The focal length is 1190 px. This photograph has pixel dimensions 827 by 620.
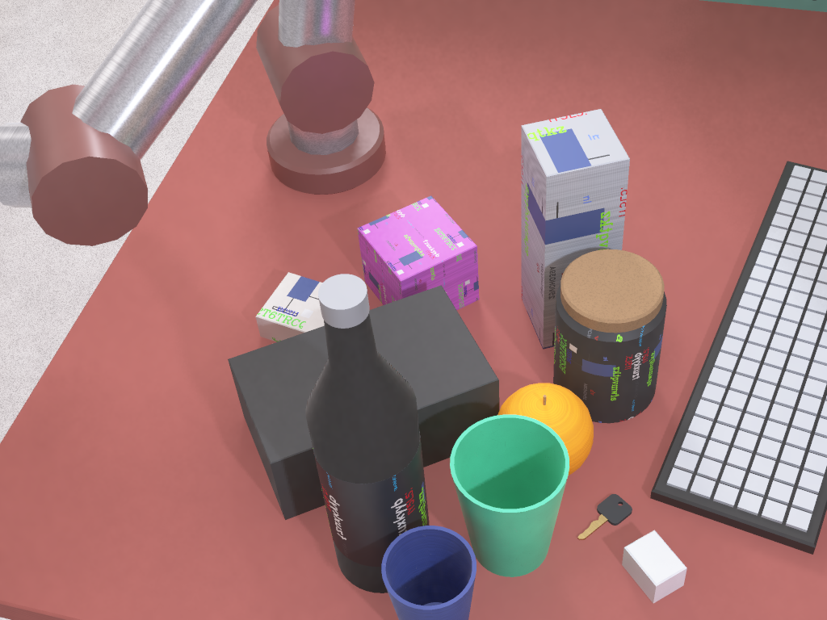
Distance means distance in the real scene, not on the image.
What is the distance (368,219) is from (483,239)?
0.121 m

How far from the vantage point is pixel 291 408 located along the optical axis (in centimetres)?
94.6

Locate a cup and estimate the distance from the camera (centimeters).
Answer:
(510, 480), 93.4 centimeters

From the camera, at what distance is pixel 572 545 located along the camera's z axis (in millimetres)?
938

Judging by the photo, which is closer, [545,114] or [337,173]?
[337,173]

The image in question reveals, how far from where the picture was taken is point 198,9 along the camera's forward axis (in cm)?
98.6

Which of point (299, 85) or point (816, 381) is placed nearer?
point (816, 381)

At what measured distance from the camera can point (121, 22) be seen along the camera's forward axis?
258.5 cm

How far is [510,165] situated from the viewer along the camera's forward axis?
1249mm

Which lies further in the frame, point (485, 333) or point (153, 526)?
point (485, 333)

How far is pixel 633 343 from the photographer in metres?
0.935

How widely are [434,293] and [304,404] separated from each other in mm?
156

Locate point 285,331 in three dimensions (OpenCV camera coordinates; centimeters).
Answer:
(-11.7, 2.0, 108.3)

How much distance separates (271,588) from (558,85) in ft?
2.229

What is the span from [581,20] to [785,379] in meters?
0.583

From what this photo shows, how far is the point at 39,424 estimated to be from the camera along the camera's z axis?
1.056m

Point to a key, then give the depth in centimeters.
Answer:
[608, 514], 95.1 centimeters

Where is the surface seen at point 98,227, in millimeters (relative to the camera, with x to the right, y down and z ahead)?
(-266, -70, 1004)

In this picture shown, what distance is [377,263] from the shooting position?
1085 millimetres
